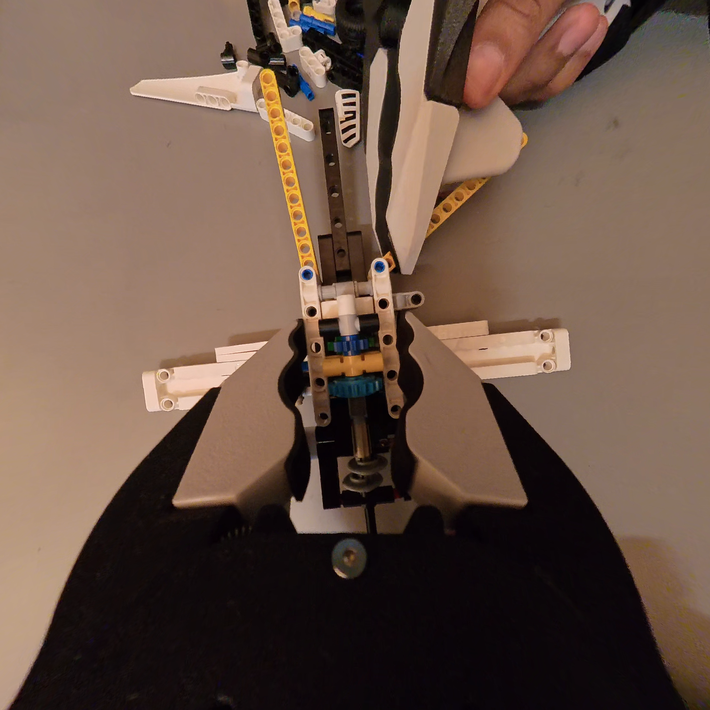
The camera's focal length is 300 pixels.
- Tell me the distance from the viewpoint to the surface at (377, 284).
- 133 mm.
- Give me the depth of the surface at (209, 438).
- 76 mm.
- Find the distance between the surface at (675, 22) and the camera.
- 190 mm.
- Could you figure out which of the surface at (120, 679) and the surface at (94, 165) is farther away?
- The surface at (94, 165).
- Need depth of the surface at (203, 94) from the camera.
- 184 mm.
- What is the distance between the camera and the surface at (222, 612)?
- 44 mm.
